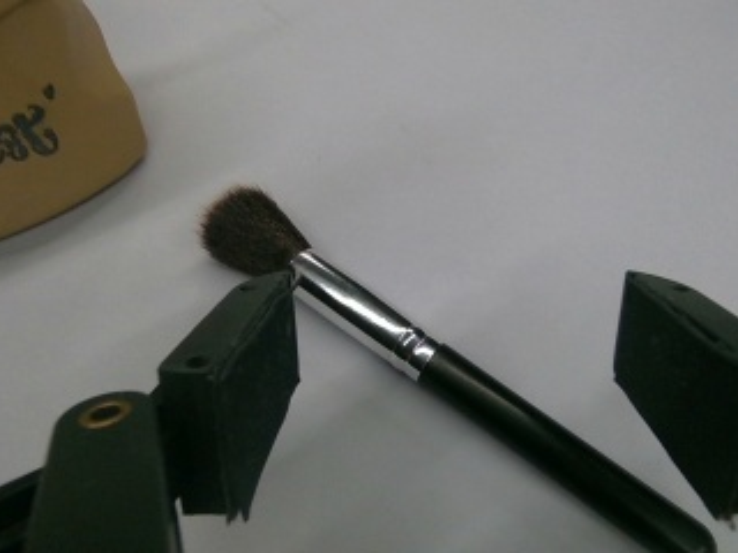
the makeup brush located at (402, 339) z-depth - 0.126 meters
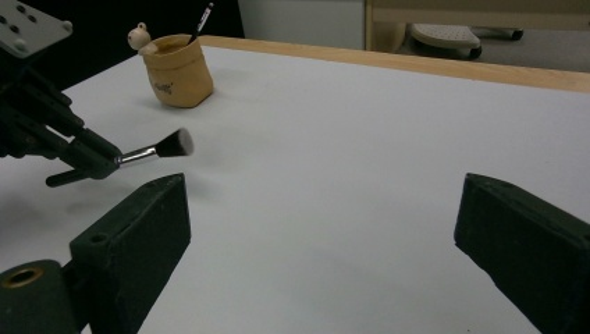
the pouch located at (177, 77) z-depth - 0.384 meters
